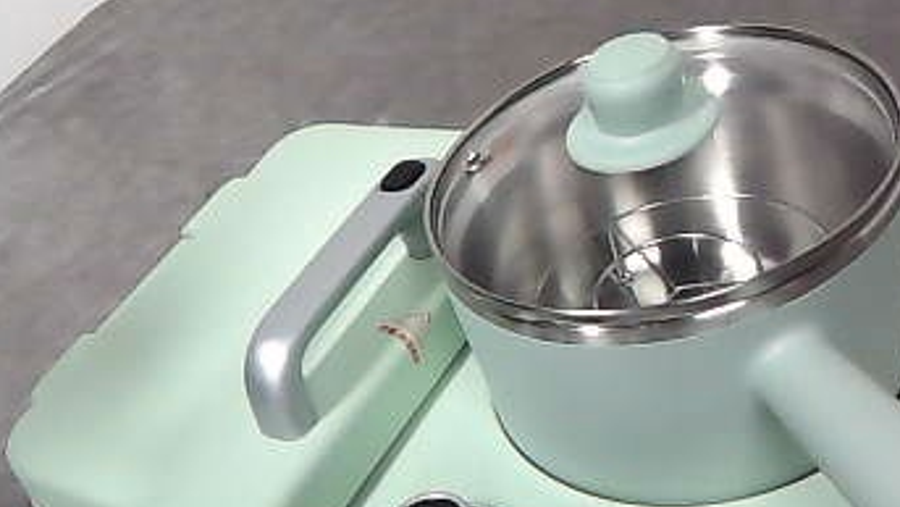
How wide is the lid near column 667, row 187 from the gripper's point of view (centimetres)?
9.6 centimetres
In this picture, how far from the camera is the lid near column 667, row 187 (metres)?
0.388 metres
